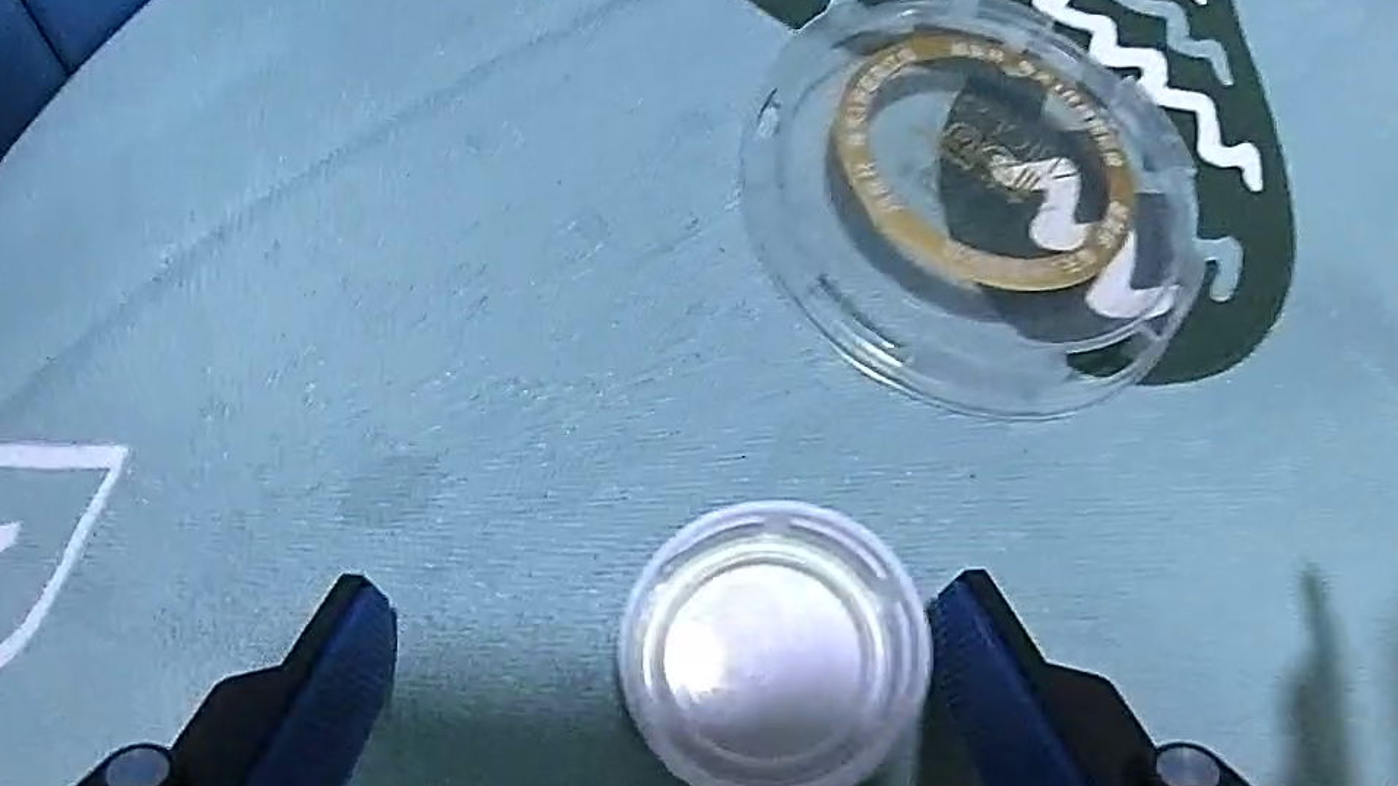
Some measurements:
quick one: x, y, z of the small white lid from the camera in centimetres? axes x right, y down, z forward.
(1.5, 3.8, 11.7)
